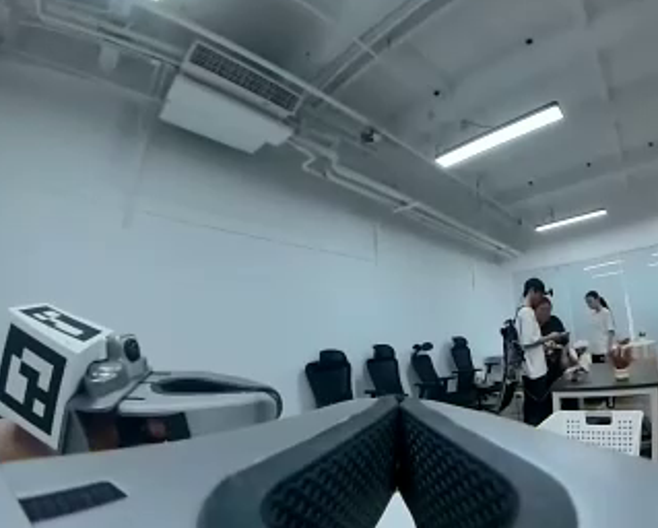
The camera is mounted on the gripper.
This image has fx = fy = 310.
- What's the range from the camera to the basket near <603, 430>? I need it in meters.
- Looks like 0.597 m.
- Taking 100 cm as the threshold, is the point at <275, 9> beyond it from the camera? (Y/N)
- Y
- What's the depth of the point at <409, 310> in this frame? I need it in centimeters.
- 379.9 cm from the camera.
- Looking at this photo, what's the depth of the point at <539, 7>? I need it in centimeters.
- It's roughly 159.9 cm from the lens.
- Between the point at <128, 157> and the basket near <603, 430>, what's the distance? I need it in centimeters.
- Roughly 320.6 cm.
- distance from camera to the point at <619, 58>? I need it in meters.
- 1.779 m from the camera.
